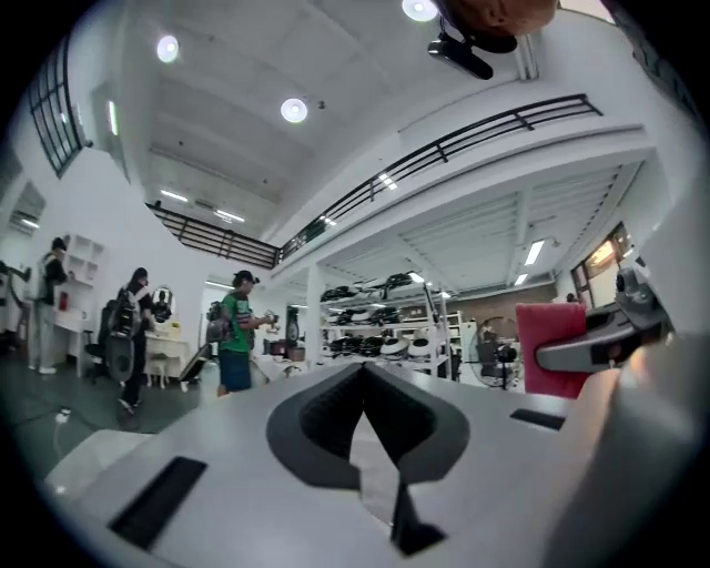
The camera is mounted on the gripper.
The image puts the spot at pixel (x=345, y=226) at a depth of 2.5 m.
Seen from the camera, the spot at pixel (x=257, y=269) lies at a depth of 4.3 m.
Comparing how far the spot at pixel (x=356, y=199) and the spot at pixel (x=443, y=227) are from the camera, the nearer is the spot at pixel (x=443, y=227).
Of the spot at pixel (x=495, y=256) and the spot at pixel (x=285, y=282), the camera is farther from the spot at pixel (x=285, y=282).
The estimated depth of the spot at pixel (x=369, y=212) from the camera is 2.2 m.
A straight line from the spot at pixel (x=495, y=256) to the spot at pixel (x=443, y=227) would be 1.9 m long.
